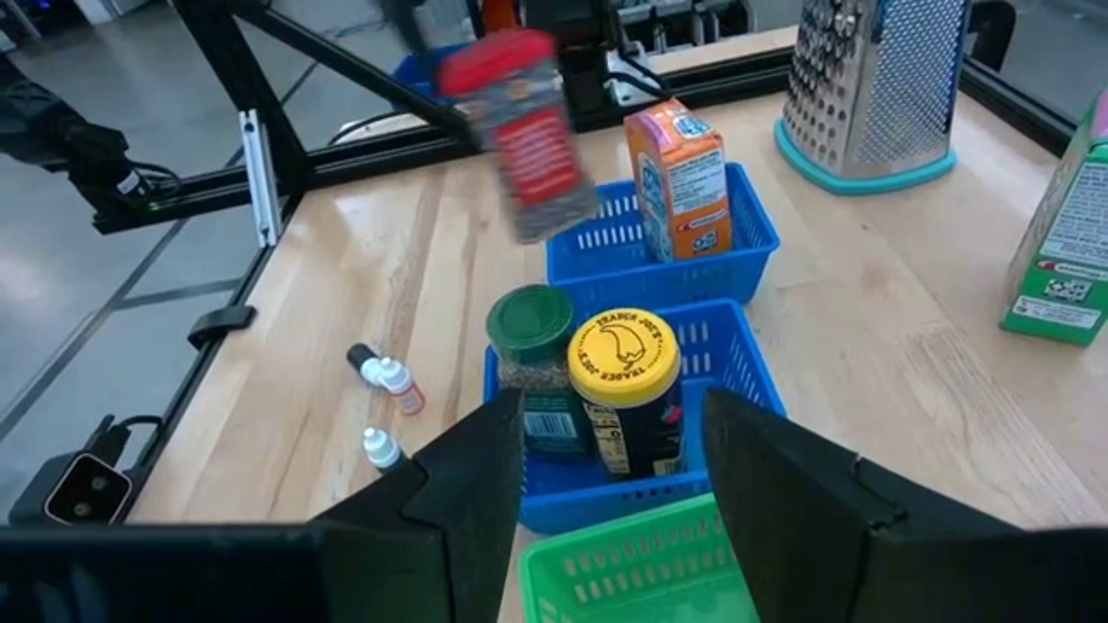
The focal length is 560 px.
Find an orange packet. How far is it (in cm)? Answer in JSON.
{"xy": [681, 173], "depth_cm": 33.8}
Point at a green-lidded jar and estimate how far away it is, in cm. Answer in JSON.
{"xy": [530, 324], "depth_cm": 27.1}
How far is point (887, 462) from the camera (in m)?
0.296
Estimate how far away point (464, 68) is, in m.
0.224
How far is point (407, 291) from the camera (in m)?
0.494
